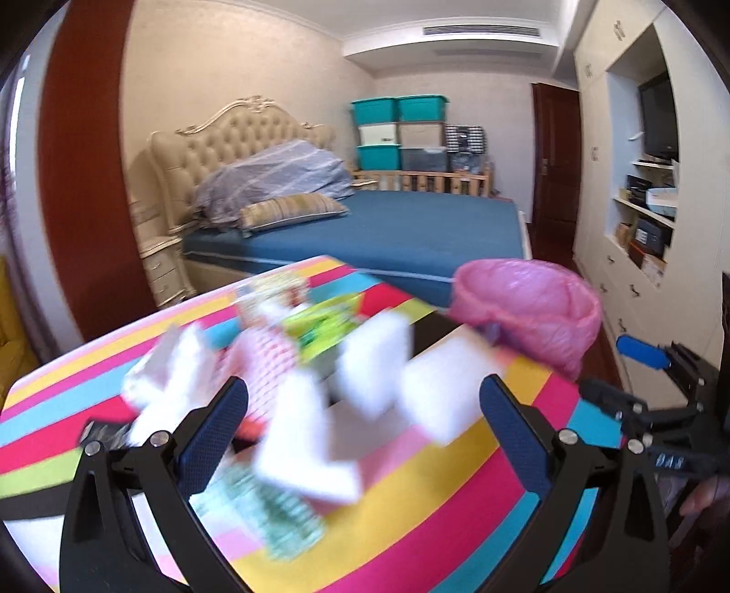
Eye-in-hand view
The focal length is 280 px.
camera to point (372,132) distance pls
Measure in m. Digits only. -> 3.08
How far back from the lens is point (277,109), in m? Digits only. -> 2.05
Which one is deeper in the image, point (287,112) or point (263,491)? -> point (287,112)
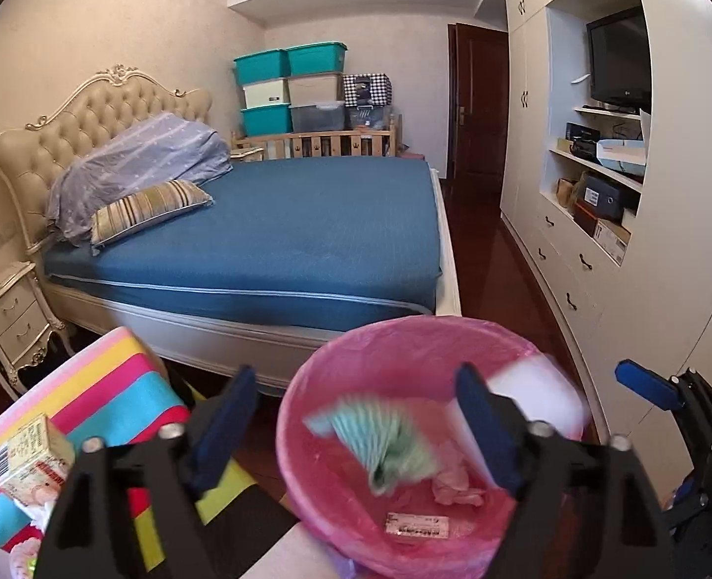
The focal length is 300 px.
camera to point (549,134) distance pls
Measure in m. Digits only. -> 1.39
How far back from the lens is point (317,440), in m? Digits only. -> 0.22
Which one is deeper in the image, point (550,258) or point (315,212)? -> point (550,258)
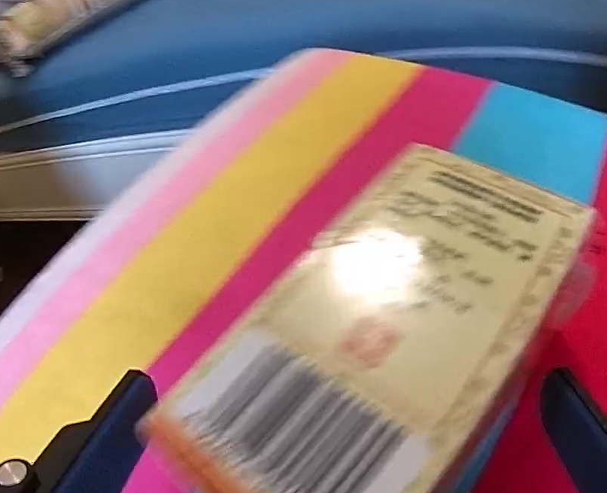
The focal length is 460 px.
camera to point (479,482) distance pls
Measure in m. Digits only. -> 0.10
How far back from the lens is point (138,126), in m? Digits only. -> 0.85
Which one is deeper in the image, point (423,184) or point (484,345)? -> point (423,184)
